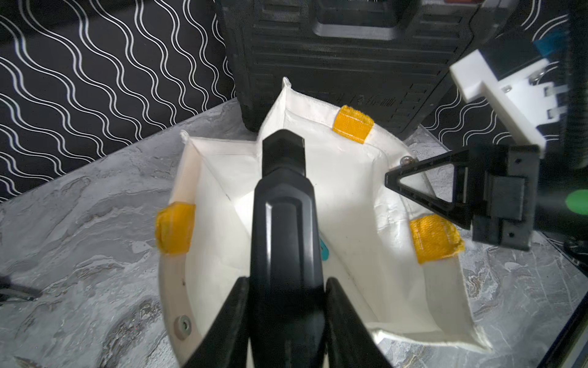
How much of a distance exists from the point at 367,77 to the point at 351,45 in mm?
57

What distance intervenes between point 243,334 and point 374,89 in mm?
351

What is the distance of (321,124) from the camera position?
0.238 meters

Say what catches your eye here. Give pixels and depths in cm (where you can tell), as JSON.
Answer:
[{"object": "marbled table", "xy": [80, 239], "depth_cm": 36.9}, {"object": "black knife", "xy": [283, 204]}, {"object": "pouch", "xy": [219, 229]}, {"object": "black case", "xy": [333, 63], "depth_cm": 30.2}]

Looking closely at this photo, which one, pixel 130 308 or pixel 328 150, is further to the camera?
pixel 130 308

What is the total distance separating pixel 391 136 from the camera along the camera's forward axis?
0.732ft

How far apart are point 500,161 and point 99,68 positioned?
54.9 cm

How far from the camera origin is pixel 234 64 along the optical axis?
0.320 meters

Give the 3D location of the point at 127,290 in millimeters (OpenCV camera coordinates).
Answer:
(-267, 178, 337)

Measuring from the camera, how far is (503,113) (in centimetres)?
14.2

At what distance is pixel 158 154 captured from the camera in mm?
449

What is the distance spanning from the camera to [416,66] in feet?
0.972

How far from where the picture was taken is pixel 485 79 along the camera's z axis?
14.7cm

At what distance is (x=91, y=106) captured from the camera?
388 mm

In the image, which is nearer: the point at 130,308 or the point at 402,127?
the point at 130,308

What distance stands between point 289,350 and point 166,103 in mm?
517

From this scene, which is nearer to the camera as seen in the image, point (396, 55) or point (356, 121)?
point (356, 121)

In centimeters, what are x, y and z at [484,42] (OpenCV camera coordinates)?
(25.1, -15.9, 26.3)
